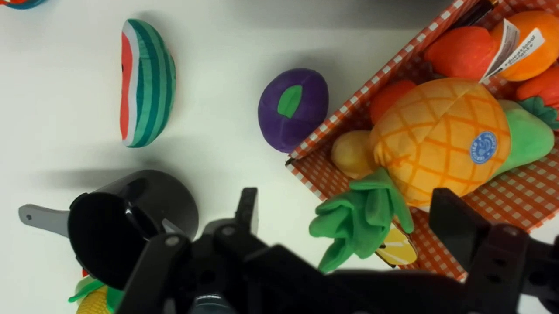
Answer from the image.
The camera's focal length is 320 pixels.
**Any idea how wide the round blue badge is? No need to be exact. Don't use digits.**
one inch

**Which one's nearer, the box or the pineapple plush toy?**
the pineapple plush toy

